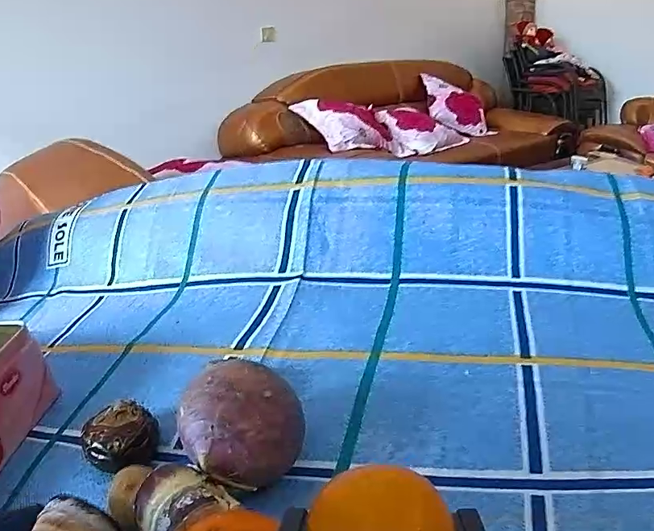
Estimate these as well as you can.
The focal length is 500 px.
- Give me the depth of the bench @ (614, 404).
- Approximately 0.191 metres.
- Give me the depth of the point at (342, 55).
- Approximately 2.883 metres.
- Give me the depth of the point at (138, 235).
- Approximately 0.387 metres.
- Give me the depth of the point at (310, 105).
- Approximately 2.323 metres.
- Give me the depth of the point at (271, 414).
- Approximately 0.167 metres.
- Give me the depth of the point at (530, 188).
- Approximately 0.320 metres.
